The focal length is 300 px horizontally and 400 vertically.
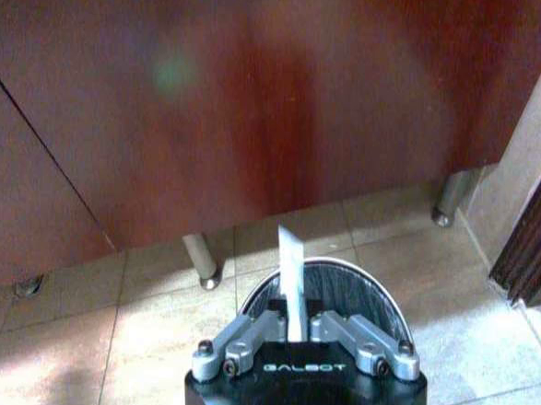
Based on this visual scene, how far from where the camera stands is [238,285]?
0.705 metres

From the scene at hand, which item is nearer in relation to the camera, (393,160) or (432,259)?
(393,160)

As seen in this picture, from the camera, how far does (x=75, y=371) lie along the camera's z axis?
0.660 meters

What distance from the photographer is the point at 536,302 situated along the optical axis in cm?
56.9

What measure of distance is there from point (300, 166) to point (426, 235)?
379mm

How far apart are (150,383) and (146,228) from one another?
0.859 ft

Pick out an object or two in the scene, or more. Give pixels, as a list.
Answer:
- round dark metal-rimmed trash bin (380,302)
- thin white strip (291,278)

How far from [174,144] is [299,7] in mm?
227

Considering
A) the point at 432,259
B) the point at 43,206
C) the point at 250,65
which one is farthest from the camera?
the point at 432,259

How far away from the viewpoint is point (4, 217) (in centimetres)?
48.2

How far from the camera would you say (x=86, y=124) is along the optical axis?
416mm

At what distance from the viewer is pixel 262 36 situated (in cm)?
37.8

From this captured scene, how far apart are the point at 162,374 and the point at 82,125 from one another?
16.16 inches

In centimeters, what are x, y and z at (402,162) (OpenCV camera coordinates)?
(23.7, -5.3, 53.1)

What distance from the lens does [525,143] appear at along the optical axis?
49.7 centimetres

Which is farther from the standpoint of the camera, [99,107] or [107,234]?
[107,234]

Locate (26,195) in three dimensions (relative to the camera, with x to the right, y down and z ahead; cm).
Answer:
(-37.3, -0.8, 46.6)

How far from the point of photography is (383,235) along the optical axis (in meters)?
0.709
